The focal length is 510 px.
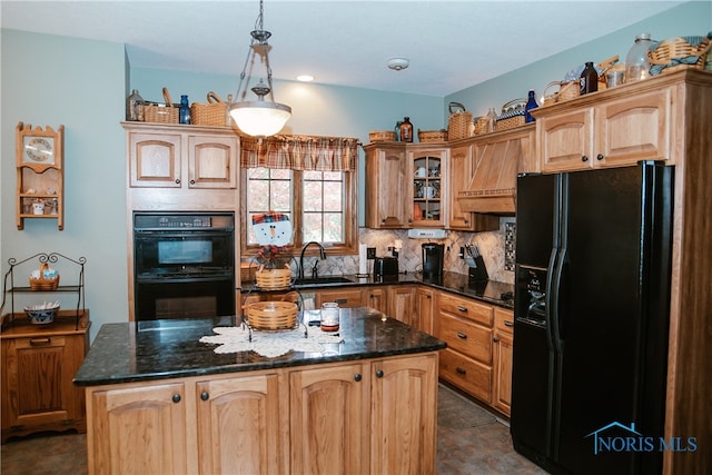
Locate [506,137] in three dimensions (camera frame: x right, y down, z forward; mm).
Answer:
(1227, -815, 4152)

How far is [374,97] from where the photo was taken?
5.36 metres

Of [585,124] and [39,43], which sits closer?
[585,124]

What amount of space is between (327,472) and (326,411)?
288mm

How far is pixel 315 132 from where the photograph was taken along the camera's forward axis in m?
5.12

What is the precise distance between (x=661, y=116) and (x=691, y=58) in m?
0.30

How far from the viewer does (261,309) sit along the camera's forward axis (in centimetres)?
254

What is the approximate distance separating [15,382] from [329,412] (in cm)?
243

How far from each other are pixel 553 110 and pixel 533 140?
721 mm

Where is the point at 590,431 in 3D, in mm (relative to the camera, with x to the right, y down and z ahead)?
(1259, 1041, 2744)

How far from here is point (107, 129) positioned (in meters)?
3.94

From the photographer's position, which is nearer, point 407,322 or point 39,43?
point 39,43

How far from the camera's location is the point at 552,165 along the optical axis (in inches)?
126

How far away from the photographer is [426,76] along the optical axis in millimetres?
4754

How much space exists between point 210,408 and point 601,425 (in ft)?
6.52

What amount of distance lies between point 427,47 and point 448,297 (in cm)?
205

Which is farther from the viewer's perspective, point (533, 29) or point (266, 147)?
point (266, 147)

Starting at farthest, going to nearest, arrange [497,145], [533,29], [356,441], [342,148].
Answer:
[342,148] > [497,145] > [533,29] > [356,441]

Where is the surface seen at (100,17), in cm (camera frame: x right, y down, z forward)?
(-169, -146, 337)

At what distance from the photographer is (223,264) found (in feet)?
13.9

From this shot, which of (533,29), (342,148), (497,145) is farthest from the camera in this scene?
(342,148)

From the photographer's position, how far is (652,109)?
8.38 ft

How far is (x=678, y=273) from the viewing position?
2441 millimetres
